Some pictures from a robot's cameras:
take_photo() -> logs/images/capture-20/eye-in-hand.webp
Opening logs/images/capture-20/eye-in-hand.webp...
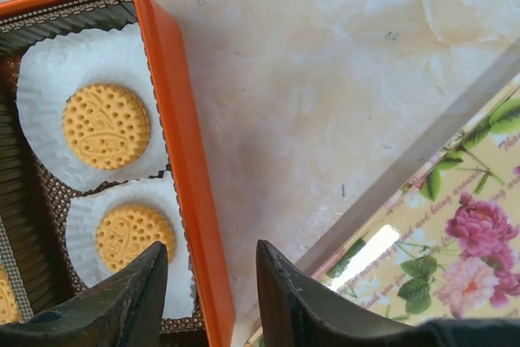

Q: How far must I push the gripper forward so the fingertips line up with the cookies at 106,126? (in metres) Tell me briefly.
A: Looks like 0.077 m.
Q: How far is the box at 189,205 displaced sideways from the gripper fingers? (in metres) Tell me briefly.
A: It's 0.010 m to the left.
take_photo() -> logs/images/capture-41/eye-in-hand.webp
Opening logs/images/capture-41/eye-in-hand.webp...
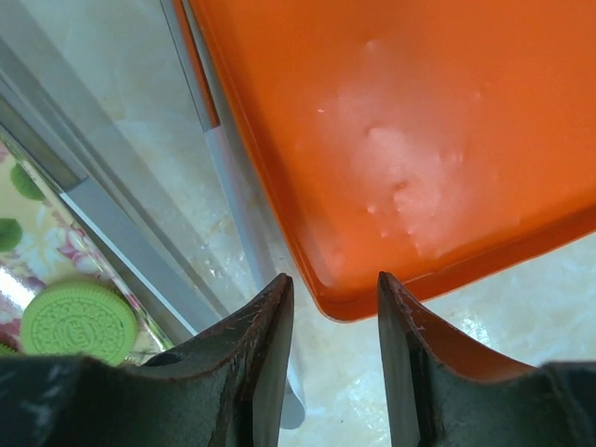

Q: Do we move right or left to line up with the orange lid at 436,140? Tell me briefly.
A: Right, as far as I can tell.
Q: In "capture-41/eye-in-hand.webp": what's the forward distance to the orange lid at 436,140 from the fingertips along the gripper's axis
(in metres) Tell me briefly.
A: Estimated 0.070 m.
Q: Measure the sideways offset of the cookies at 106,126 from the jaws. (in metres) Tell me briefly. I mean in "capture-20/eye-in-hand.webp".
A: Should be 0.060 m to the left.
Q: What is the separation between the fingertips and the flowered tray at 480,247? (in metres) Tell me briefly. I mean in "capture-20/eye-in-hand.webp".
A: Something like 0.157 m.
